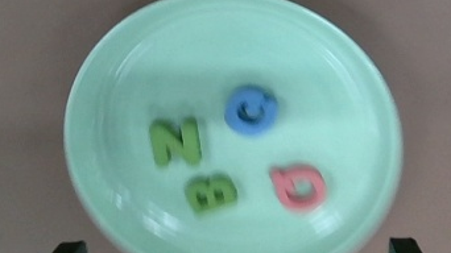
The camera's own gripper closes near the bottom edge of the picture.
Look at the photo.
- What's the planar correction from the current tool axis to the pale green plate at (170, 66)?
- It's 4.9 cm left and 4.0 cm up.
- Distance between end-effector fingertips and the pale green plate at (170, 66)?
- Close to 16.3 cm.
